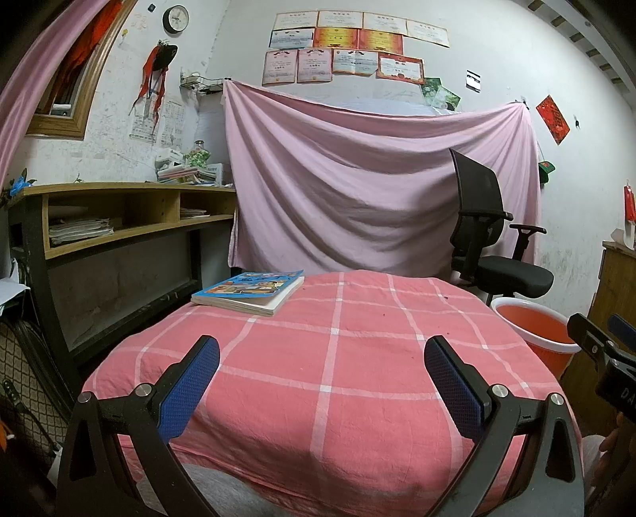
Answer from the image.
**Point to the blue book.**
(251, 290)

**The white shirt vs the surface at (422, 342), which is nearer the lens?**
I can't see the white shirt here.

